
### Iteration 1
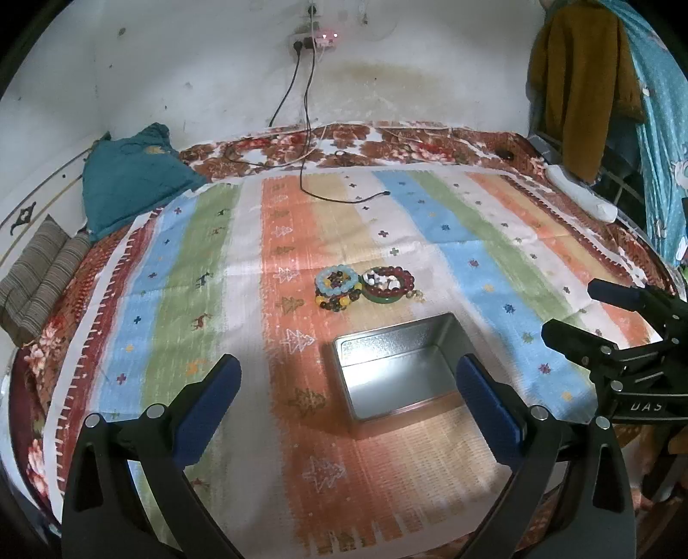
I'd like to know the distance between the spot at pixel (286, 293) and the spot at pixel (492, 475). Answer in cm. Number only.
35.5

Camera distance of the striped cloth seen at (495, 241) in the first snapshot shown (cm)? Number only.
49.8

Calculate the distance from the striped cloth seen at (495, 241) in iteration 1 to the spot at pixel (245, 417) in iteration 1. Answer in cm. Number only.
54.6


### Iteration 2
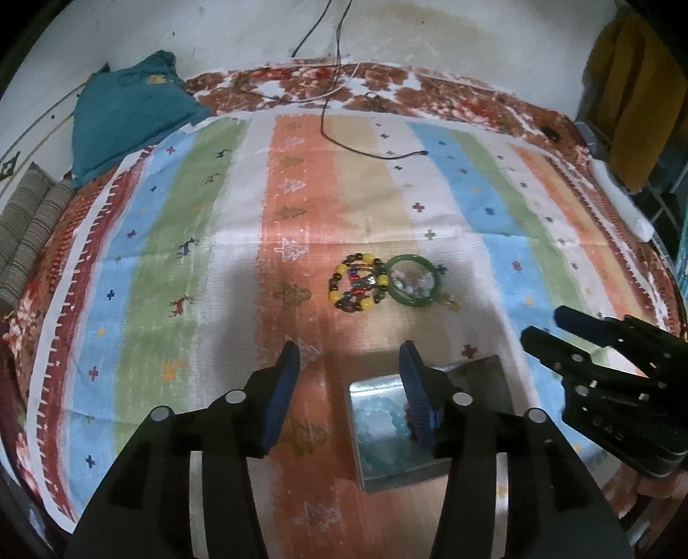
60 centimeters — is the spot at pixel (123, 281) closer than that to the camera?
Yes.

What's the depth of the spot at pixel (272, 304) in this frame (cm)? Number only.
27.3

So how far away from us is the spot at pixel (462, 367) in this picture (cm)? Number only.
20.1

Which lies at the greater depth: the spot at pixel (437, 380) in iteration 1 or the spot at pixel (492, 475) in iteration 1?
spot at pixel (437, 380) in iteration 1


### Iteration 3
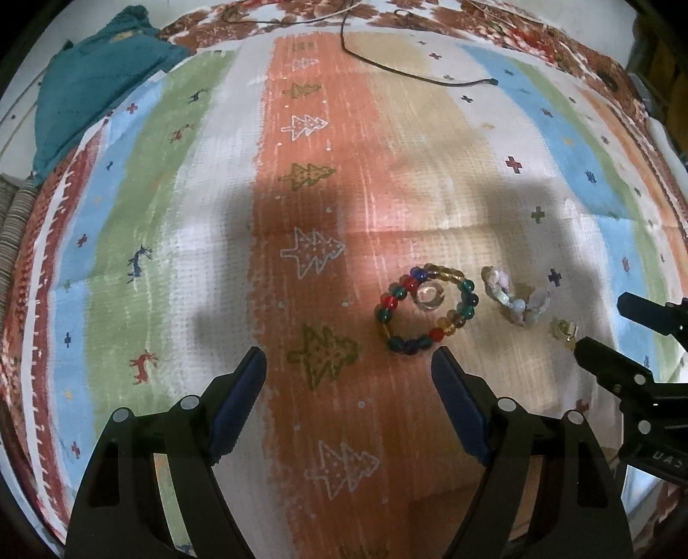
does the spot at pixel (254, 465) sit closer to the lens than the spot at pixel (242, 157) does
Yes.

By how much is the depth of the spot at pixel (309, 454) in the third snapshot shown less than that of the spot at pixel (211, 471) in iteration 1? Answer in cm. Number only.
6.4

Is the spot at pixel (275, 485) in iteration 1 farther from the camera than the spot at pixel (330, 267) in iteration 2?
No.


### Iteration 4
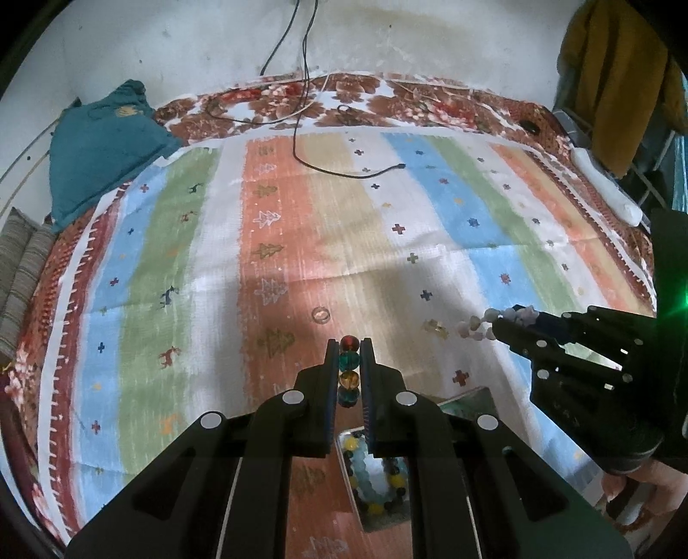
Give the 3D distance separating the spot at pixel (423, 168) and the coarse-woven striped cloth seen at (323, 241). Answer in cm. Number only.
28.5

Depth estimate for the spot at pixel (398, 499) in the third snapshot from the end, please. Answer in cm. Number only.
17.9

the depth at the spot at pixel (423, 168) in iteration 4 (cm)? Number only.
48.4

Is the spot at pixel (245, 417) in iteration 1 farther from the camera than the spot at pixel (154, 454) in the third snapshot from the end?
Yes.

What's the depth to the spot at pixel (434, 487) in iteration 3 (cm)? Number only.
12.1

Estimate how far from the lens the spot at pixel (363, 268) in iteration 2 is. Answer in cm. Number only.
31.5

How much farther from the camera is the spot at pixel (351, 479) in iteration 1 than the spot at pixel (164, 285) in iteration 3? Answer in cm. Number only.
4.5

